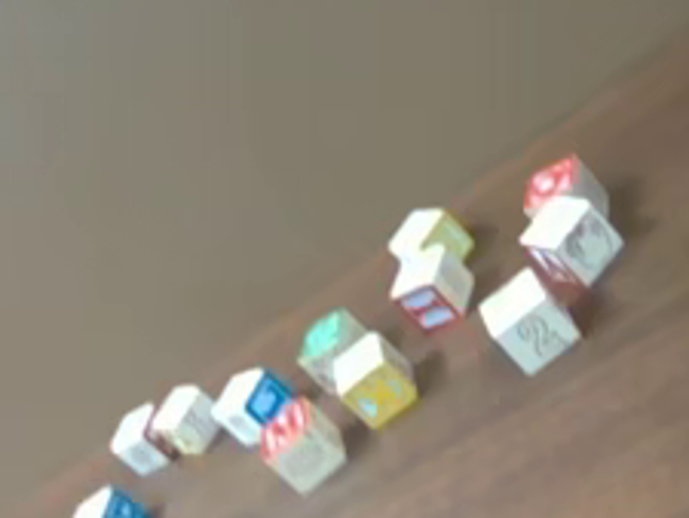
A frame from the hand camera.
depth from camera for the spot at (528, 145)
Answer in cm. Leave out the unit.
62

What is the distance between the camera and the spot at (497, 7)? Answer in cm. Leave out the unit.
58

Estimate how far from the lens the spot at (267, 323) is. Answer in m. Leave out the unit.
0.71

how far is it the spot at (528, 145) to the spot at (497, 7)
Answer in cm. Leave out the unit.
9

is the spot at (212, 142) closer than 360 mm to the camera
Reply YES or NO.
NO

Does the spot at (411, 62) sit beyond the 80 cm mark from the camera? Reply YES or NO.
NO

